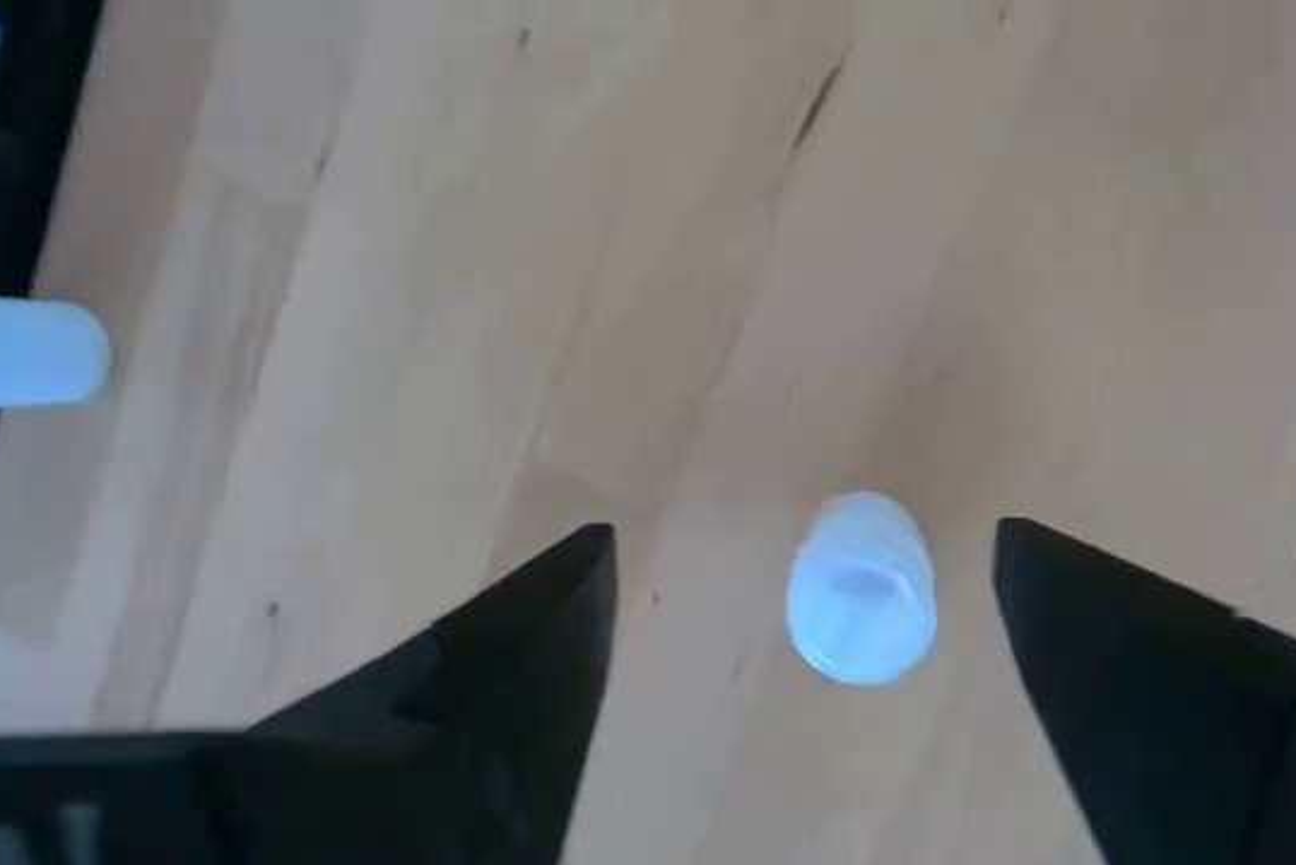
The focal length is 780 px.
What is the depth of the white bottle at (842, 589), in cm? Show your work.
Actual size ≈ 3.1 cm
Edge pixels: (786, 589), (933, 589)
Size in the image = 933 - 786 = 147 px
Depth = focal length · actual size / size in the image = 780 · 3.1 / 147 = 16.4 cm
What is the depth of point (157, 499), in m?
0.265
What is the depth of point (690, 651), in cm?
23.3
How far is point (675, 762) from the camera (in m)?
0.236
